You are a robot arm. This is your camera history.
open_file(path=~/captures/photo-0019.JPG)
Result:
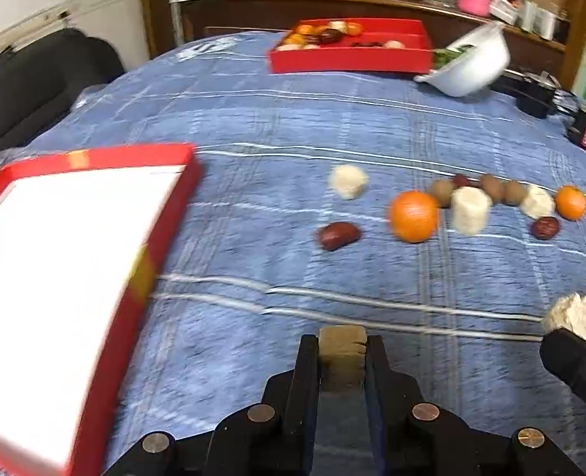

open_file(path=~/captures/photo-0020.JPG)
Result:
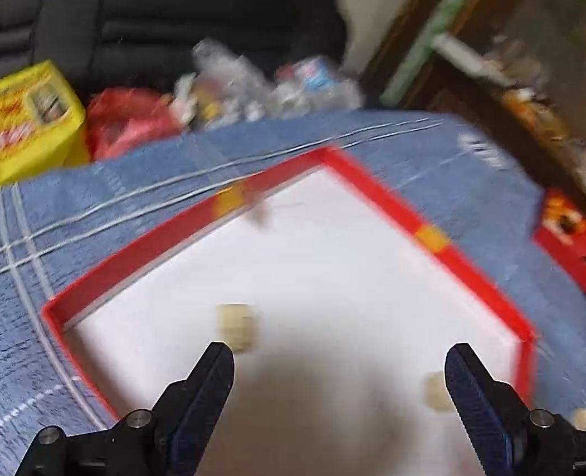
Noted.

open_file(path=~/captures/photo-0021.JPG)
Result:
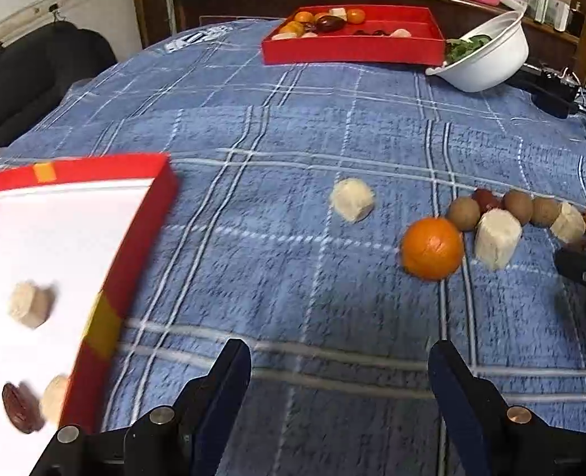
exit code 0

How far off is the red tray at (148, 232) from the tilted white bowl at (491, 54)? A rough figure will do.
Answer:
The real-world distance between the tilted white bowl at (491, 54) and the red tray at (148, 232) is approximately 35 cm.
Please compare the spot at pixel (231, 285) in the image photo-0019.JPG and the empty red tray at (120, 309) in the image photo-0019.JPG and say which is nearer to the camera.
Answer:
Between the spot at pixel (231, 285) in the image photo-0019.JPG and the empty red tray at (120, 309) in the image photo-0019.JPG, the one closer to the camera is the empty red tray at (120, 309) in the image photo-0019.JPG.
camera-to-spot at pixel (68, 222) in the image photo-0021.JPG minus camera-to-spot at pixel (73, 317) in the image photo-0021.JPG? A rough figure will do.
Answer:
With the spot at pixel (73, 317) in the image photo-0021.JPG set to zero depth, the spot at pixel (68, 222) in the image photo-0021.JPG sits at 5 cm.
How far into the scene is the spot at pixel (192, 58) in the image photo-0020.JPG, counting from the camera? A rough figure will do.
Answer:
The depth at the spot at pixel (192, 58) in the image photo-0020.JPG is 83 cm.
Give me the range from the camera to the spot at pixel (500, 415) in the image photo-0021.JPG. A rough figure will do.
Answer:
Relative to the camera, the spot at pixel (500, 415) in the image photo-0021.JPG sits at a depth of 6 cm.
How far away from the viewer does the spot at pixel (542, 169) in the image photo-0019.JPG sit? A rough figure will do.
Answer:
The camera sees the spot at pixel (542, 169) in the image photo-0019.JPG at a depth of 28 cm.
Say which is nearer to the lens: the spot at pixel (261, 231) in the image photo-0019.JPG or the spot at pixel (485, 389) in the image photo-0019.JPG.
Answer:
Between the spot at pixel (485, 389) in the image photo-0019.JPG and the spot at pixel (261, 231) in the image photo-0019.JPG, the nearer to the camera turns out to be the spot at pixel (485, 389) in the image photo-0019.JPG.
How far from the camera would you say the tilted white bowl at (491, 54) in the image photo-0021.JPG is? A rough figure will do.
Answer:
The depth at the tilted white bowl at (491, 54) in the image photo-0021.JPG is 27 cm.
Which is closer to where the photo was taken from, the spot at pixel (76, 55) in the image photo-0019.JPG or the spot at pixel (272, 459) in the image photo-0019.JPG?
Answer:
Depth-wise, of the spot at pixel (76, 55) in the image photo-0019.JPG and the spot at pixel (272, 459) in the image photo-0019.JPG, the nearer is the spot at pixel (272, 459) in the image photo-0019.JPG.
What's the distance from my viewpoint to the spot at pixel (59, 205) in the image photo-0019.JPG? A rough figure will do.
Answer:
The spot at pixel (59, 205) in the image photo-0019.JPG sits 27 cm from the camera.
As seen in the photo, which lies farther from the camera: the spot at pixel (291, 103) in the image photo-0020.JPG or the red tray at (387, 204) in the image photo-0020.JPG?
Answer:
Looking at the spot at pixel (291, 103) in the image photo-0020.JPG and the red tray at (387, 204) in the image photo-0020.JPG, the one further back is the spot at pixel (291, 103) in the image photo-0020.JPG.
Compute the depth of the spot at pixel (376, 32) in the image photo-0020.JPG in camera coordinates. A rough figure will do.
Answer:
The spot at pixel (376, 32) in the image photo-0020.JPG sits 137 cm from the camera.
